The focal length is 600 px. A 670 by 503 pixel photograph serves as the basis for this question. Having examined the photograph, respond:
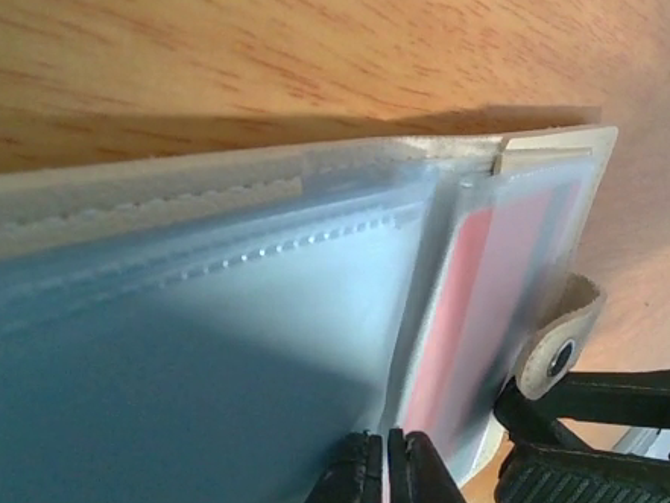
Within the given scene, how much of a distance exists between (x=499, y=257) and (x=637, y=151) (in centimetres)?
9.1

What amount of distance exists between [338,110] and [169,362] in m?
0.035

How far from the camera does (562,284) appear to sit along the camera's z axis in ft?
0.474

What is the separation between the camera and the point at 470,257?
0.101 metres

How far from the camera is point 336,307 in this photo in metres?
0.080

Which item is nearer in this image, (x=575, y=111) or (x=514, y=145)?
(x=514, y=145)

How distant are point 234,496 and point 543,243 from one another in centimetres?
8.0

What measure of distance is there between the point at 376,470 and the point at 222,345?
31mm

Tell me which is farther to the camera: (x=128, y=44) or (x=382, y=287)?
(x=382, y=287)

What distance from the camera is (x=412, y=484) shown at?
0.243 ft

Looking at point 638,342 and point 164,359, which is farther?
point 638,342

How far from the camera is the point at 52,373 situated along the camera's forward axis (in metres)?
0.053

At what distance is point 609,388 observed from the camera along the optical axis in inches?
5.50

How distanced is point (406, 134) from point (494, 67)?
0.023 metres

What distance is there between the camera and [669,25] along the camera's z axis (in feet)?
0.486

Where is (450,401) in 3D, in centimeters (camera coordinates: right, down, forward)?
(2.4, 3.1, 12.0)

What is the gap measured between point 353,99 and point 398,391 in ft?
0.172

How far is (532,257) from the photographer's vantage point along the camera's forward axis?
0.122m

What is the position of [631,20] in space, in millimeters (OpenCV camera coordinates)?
(67, -52, 128)

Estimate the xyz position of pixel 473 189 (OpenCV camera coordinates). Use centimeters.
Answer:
(2.2, -1.0, 9.3)

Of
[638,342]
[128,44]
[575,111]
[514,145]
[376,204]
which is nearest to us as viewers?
[128,44]

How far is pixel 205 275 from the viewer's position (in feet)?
0.203

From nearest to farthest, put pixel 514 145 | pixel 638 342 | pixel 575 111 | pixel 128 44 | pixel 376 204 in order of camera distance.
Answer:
pixel 128 44, pixel 376 204, pixel 514 145, pixel 575 111, pixel 638 342
